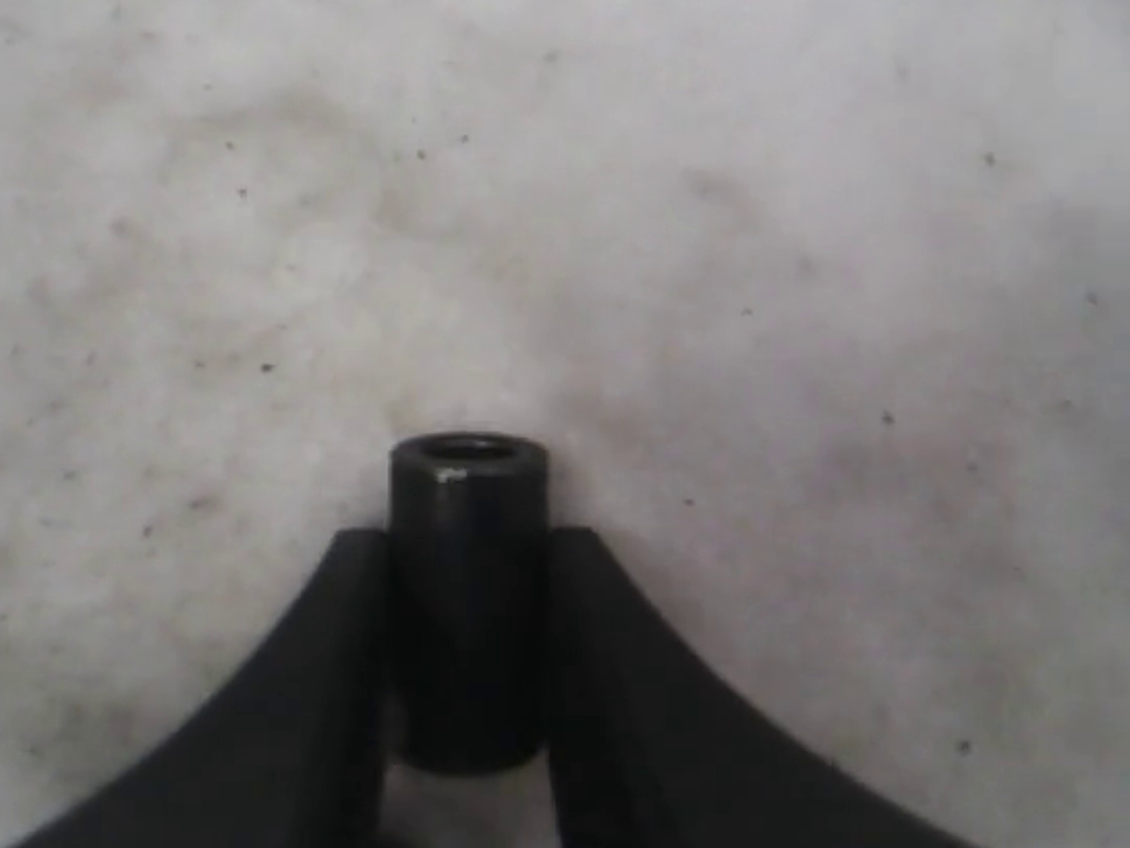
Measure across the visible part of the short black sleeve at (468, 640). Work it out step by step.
Real span ≈ 3.5 cm
Endpoints: (468, 434), (468, 772)
Span in the image = 772 − 434 = 338 px
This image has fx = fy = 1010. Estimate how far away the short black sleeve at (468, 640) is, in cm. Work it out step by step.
Distance = focal length × real span / span in the image = 1010 × 3.5 / 338 = 10.5 cm
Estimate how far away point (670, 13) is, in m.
0.114
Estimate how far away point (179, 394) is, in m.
0.121
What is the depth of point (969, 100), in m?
0.115
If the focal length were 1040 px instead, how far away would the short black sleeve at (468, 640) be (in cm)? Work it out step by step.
Distance = focal length × real span / span in the image = 1040 × 3.5 / 338 = 10.8 cm
